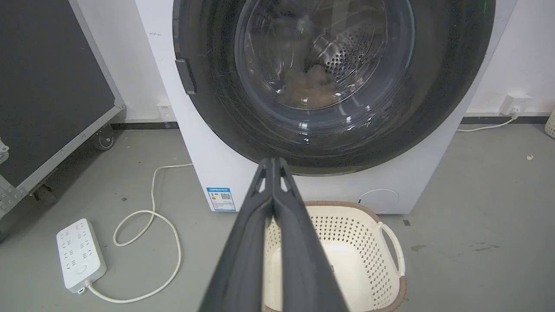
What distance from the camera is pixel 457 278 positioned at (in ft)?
1.688

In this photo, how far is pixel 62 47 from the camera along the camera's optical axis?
2.450ft

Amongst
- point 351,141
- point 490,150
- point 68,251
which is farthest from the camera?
point 490,150

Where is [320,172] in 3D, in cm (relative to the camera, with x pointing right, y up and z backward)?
(9.4, -3.7, -47.6)

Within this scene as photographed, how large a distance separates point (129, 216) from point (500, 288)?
3.565 feet

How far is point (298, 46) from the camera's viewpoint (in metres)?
0.387

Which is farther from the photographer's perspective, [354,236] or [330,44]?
[354,236]

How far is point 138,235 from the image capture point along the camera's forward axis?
661mm

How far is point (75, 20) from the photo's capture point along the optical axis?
2.573ft

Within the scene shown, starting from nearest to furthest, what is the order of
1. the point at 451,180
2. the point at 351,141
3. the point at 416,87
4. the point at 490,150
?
the point at 416,87, the point at 351,141, the point at 451,180, the point at 490,150

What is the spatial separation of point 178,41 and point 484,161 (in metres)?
1.119

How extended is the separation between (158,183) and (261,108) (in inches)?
24.64

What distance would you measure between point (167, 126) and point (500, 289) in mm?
1412

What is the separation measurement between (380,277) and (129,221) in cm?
76.4

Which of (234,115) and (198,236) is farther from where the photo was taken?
(198,236)

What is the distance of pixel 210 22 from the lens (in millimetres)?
330

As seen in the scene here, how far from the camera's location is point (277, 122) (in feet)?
1.514

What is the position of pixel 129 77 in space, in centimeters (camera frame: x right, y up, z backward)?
(-71.6, 37.9, -99.0)

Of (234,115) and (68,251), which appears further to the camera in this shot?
(68,251)

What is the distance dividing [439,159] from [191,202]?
74.7cm

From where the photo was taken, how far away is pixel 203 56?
35.9cm

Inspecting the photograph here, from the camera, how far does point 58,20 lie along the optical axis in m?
0.718

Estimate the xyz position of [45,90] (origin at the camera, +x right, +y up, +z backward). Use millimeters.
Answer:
(-823, 234, -695)
